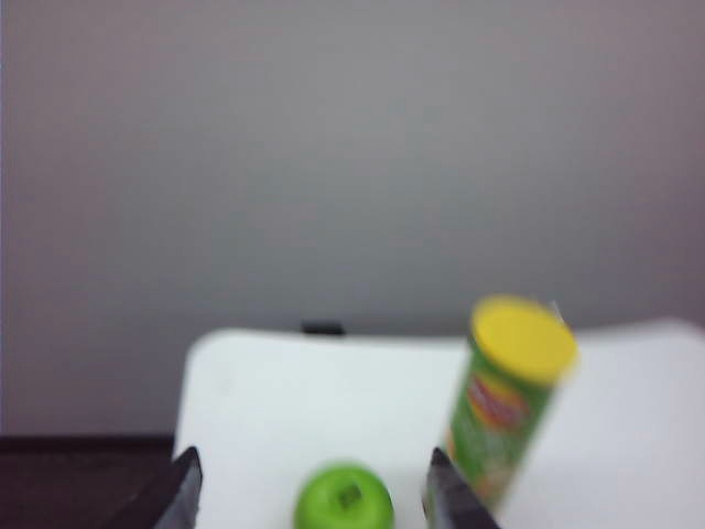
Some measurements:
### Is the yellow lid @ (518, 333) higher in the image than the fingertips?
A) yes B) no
A

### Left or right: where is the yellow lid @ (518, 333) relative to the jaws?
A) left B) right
B

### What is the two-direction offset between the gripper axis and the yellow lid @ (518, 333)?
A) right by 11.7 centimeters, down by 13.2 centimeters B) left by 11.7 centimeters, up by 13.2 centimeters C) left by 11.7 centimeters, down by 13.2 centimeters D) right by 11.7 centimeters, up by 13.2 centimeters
A

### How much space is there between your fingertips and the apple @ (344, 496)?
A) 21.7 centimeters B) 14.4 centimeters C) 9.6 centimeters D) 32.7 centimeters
D

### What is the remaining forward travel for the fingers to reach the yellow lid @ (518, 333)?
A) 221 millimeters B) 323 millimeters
A

